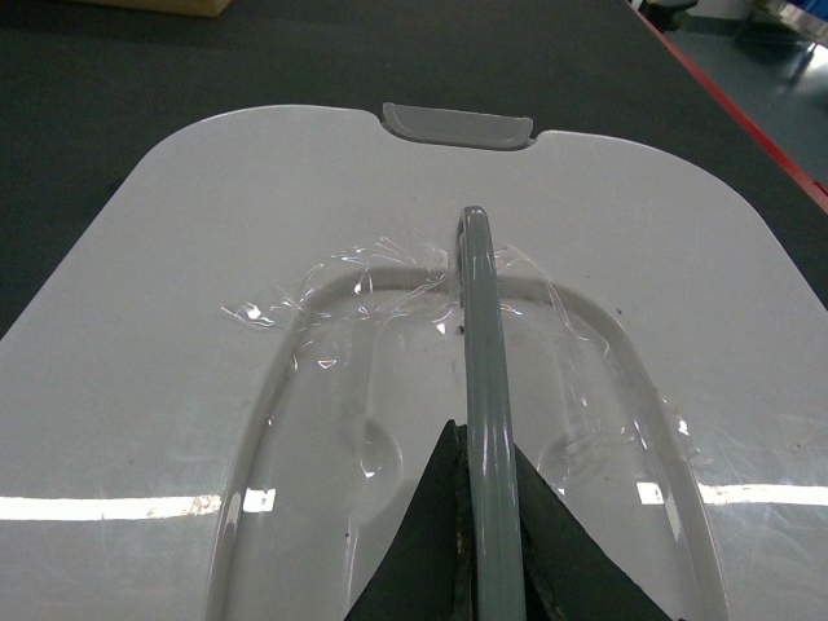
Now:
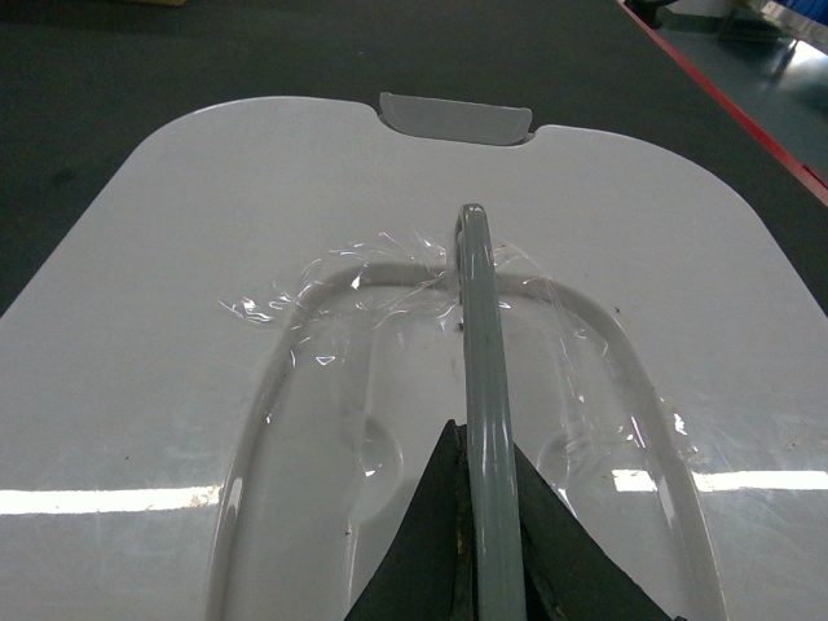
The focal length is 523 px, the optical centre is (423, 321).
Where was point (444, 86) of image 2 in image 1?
[466, 97]
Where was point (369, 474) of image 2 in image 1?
moved
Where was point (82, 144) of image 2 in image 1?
[131, 152]
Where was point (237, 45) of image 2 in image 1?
[269, 56]
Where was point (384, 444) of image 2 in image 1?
moved
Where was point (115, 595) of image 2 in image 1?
moved
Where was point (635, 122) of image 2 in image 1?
[650, 134]
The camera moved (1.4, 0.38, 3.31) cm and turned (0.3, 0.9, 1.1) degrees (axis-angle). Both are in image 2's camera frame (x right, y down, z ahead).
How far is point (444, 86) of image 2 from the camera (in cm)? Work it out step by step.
In image 1: (466, 97)
Lens distortion: small
Without the rotation = (466, 97) rotated by (-0.3, -0.9, -1.1) degrees = (453, 100)
Disparity in y = 100 − 86 = 14 px
Pixels from centre = 100 − 321 = -221 px
Depth = (focal length × move down − pixels from centre × move ahead) / disparity = (523 × 0.38 − (-221) × 3.31) / 14 = (198.74 − (-731.51)) / 14 = 930.25 / 14 = 66.4 cm
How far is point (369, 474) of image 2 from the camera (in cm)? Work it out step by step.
In image 1: it moved, so can't triangulate
Depth by eye ≈ 11.2 cm
